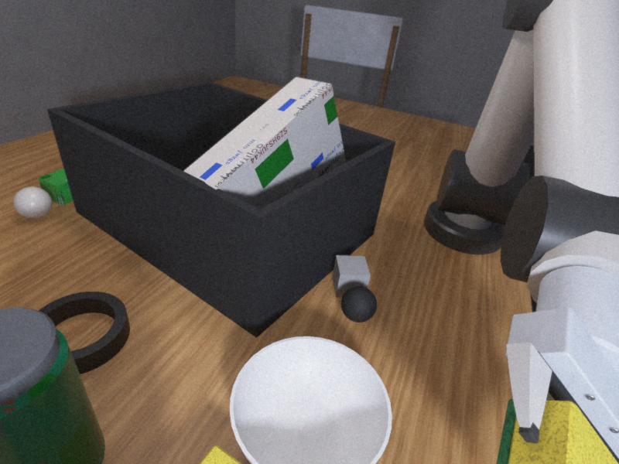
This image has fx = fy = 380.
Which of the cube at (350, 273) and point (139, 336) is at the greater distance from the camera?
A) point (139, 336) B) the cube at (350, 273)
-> B
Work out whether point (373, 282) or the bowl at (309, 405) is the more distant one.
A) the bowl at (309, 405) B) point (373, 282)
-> B
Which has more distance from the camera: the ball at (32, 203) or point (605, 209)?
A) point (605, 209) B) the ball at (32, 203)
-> B
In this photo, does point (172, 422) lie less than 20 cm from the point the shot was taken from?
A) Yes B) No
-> B
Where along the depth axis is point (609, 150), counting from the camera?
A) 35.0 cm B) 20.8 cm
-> A
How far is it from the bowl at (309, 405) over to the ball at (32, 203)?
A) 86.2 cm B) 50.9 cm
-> B
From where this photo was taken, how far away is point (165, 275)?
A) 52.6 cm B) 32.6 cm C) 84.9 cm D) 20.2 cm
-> A
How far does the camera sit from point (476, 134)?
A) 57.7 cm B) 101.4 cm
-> A
